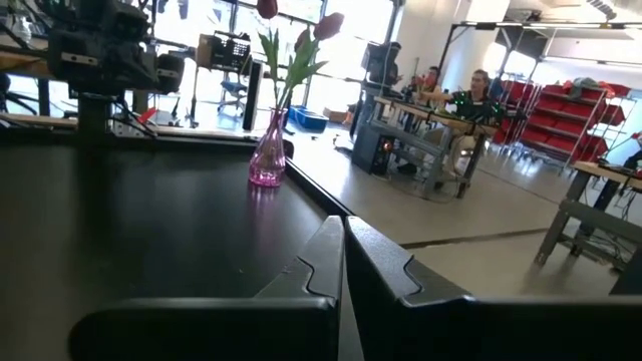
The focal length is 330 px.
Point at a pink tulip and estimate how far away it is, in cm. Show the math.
Position in the image: (328, 28)
Edge pixels: (314, 34), (343, 19)
Size in the image = sqrt((343 - 314)^2 + (34 - 19)^2) = 33 px
Physical size ≈ 5.5 cm
Distance = focal length * physical size / size in the image = 330 * 5.5 / 33 = 55.0 cm
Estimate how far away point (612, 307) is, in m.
0.036
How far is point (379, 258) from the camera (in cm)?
7.5
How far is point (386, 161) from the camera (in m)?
3.668
